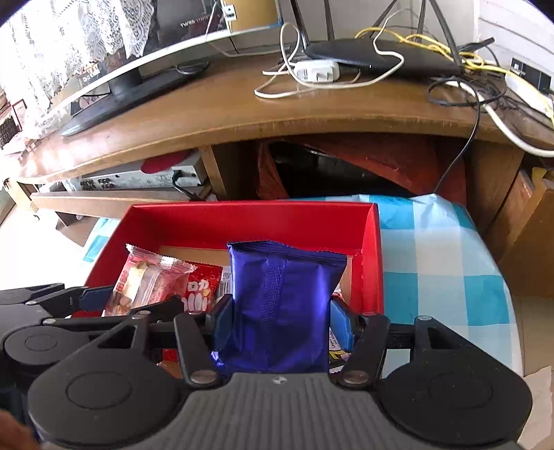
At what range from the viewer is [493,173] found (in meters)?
0.278

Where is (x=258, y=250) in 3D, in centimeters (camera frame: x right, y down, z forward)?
(-1.1, 0.5, 13.7)

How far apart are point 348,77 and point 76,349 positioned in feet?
1.206

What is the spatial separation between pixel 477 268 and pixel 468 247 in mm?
26

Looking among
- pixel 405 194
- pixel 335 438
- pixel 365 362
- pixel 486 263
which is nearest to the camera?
pixel 335 438

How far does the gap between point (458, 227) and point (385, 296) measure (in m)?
0.119

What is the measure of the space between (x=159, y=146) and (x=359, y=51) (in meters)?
0.297

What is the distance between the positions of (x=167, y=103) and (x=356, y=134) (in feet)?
0.960

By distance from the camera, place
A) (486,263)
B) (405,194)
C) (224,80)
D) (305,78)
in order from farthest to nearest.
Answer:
(224,80), (405,194), (305,78), (486,263)

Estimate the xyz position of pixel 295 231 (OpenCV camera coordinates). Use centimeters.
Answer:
(1.6, -0.9, 25.8)

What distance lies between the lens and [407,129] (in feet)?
0.665

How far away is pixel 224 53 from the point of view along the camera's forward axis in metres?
0.497

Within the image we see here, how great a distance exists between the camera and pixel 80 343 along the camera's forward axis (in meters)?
0.083

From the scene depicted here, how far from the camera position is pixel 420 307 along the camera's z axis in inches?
8.34

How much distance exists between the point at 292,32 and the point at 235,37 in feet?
0.464

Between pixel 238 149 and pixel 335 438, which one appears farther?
pixel 238 149

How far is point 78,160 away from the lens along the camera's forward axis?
292 millimetres

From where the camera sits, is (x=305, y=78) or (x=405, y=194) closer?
(x=305, y=78)

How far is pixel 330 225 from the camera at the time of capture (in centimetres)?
24.3

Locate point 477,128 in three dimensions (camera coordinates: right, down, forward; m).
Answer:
(0.195, -0.110, 0.179)

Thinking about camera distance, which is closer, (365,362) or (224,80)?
(365,362)

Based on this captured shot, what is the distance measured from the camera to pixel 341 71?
0.933 ft

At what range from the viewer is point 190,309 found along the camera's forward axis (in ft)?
0.722
